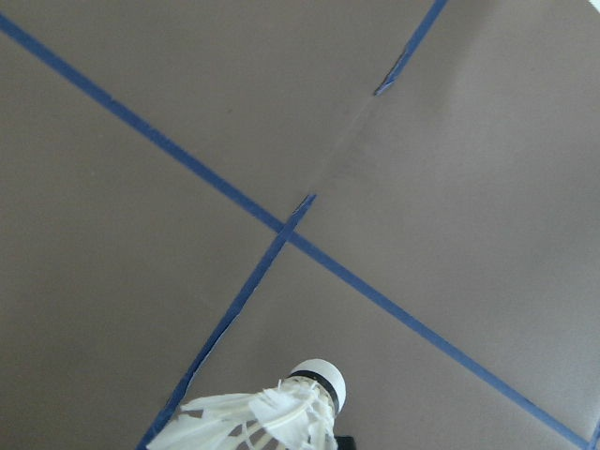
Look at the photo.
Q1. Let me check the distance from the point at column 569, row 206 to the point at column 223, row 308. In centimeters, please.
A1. 37.4cm

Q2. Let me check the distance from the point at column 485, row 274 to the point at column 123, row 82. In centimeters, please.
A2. 38.1cm

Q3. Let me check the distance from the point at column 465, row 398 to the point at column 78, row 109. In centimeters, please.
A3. 43.8cm

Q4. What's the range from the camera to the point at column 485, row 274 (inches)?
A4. 17.4in

